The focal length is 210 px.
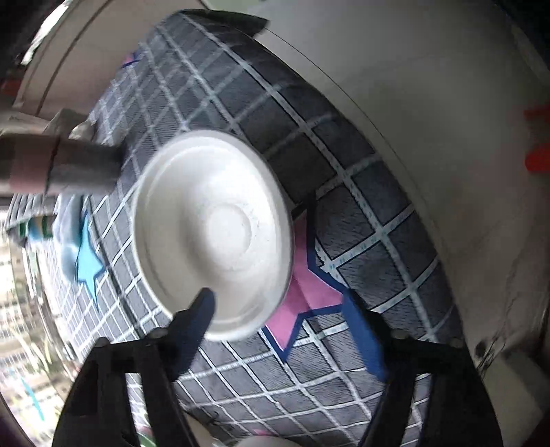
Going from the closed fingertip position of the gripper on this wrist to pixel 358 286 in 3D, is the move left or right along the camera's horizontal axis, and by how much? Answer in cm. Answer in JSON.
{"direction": "right", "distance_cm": 6.2}

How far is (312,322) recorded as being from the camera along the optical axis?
0.554ft

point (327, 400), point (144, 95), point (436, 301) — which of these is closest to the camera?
point (436, 301)

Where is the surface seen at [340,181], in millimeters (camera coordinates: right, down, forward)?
(49, -41, 157)

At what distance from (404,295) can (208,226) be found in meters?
0.177

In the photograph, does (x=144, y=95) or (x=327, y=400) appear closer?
(x=327, y=400)

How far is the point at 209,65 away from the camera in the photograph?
0.613ft

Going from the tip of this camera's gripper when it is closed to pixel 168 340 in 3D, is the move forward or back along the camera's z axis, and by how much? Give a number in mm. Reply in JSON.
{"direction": "back", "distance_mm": 60}

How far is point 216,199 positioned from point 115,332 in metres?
0.332

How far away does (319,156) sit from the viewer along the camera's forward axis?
0.526ft

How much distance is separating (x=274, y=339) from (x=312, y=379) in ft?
0.200

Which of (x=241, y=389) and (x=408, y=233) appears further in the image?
(x=241, y=389)

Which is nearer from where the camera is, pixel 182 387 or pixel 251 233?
pixel 251 233

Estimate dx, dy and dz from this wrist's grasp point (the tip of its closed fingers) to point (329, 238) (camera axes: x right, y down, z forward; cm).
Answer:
(3.9, -3.3, 3.1)

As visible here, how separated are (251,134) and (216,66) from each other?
4.63 inches

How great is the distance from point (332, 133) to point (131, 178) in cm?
25.2

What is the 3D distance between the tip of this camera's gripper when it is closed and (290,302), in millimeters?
49

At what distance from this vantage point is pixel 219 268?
0.182 meters

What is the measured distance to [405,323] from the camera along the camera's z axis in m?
0.143

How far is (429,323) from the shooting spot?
13.6cm

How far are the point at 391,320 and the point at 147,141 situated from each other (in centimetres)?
33.1

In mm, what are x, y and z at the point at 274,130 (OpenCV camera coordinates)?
(-3, -90, 169)

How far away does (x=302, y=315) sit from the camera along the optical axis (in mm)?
171

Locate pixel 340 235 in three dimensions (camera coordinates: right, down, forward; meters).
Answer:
(0.048, 0.001, 0.158)

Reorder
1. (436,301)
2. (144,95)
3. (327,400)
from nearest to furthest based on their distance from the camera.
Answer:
(436,301) < (327,400) < (144,95)

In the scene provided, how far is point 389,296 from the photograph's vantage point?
14.7cm

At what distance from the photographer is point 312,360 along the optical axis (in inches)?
6.82
